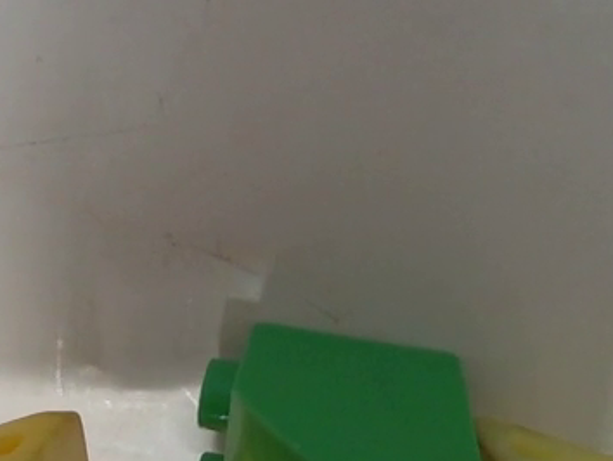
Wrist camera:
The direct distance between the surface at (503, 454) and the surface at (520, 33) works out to 1.9in.
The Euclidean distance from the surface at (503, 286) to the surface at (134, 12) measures 2.3in.
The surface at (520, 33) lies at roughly 3.1in from the camera.
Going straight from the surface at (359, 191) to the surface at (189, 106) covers 0.9in.
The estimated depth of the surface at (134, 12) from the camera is 3.2in.
